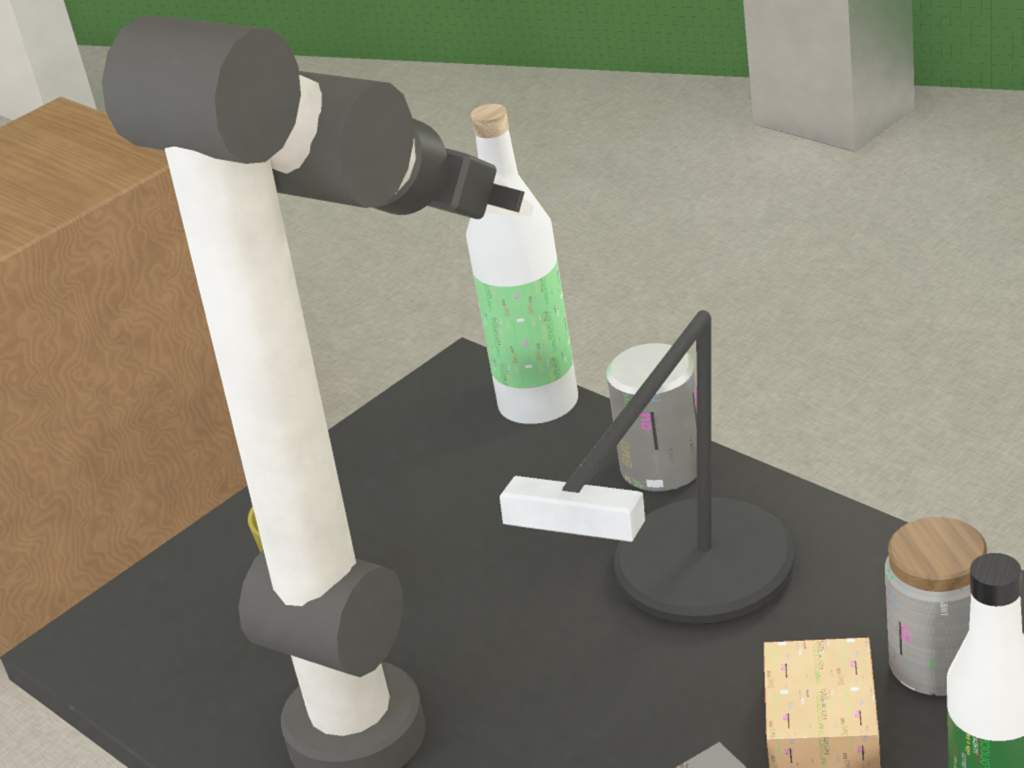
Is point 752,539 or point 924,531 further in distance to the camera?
point 752,539

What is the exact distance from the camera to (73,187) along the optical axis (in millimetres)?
2656

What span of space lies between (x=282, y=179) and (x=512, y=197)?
200 millimetres

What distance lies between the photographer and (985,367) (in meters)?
3.029

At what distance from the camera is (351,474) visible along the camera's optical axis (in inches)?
66.48

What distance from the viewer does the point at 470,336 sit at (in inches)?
131.24

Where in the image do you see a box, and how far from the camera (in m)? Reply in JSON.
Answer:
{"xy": [821, 704], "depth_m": 1.321}

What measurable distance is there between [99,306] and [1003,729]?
177.5 centimetres

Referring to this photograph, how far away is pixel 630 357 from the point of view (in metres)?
1.580

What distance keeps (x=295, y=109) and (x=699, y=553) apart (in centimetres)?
55.6

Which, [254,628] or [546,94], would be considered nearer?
[254,628]

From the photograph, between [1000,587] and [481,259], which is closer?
[1000,587]

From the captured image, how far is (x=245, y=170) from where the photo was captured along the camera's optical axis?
3.687 ft

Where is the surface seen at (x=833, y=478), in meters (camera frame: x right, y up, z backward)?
(0.494, -0.145, -2.854)

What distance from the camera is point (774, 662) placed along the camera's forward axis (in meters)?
1.362

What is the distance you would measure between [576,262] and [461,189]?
7.244 feet

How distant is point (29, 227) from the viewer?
257.5cm

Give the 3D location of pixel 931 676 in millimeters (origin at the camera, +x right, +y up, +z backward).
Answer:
(303, -211, -1342)
